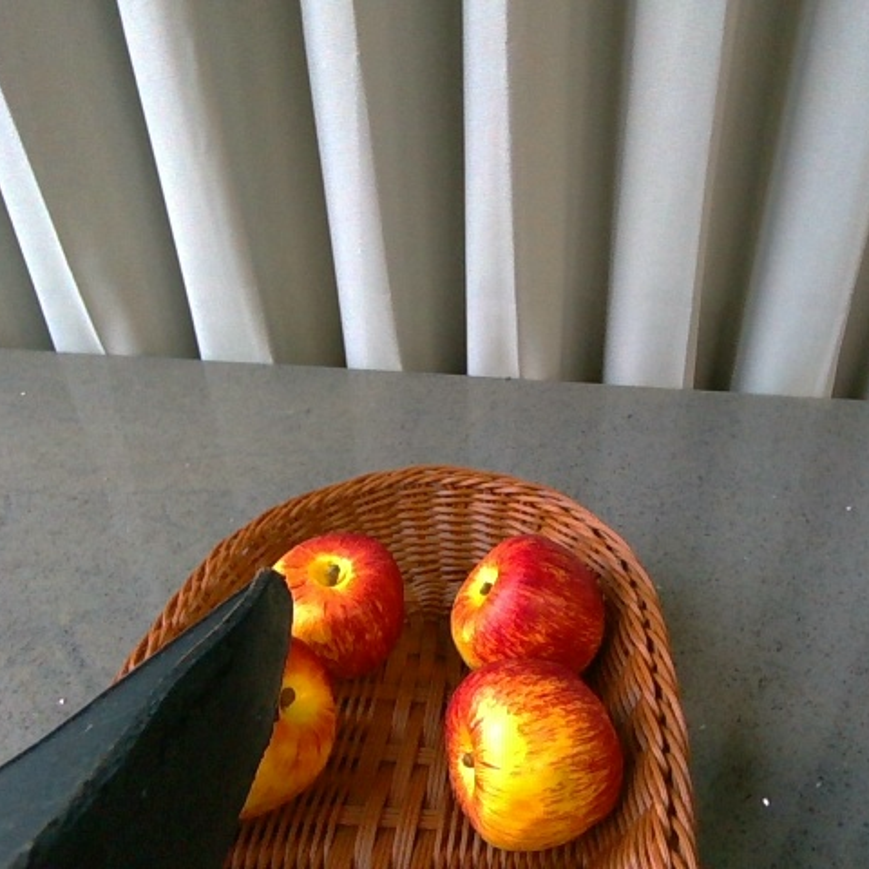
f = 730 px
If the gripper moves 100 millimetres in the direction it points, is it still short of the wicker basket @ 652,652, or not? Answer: yes
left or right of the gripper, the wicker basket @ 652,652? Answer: right
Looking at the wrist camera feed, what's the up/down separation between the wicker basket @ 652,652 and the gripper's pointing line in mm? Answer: 169 millimetres down
